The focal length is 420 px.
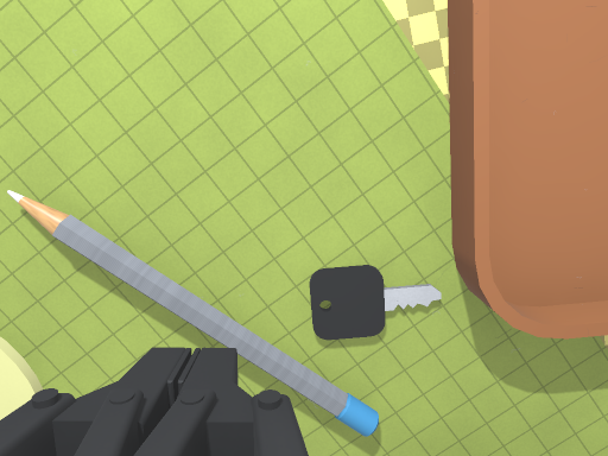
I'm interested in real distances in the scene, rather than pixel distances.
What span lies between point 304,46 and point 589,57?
84 millimetres

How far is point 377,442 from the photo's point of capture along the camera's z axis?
15.2cm

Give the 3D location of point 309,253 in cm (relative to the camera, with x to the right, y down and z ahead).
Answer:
(0.2, 0.8, 13.8)

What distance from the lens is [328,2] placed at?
0.404ft

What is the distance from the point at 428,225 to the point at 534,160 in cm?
3.8

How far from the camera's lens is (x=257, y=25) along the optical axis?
0.406ft

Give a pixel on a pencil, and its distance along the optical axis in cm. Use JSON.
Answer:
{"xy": [201, 315], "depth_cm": 13.2}

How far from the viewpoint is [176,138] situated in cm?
13.0

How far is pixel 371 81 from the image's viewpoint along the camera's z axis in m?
0.128

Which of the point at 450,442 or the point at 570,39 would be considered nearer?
the point at 570,39

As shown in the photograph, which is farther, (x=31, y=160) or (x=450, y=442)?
(x=450, y=442)

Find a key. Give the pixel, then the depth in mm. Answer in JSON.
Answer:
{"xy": [359, 301], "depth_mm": 138}

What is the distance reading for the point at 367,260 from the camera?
0.455ft

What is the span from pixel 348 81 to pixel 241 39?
34mm

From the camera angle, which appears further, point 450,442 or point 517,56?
point 450,442

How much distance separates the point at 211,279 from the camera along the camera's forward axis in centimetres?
13.9

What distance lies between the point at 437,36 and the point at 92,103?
0.106m

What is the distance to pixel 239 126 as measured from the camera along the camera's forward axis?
0.129 m

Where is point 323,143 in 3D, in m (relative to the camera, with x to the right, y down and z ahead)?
(0.006, -0.026, 0.131)
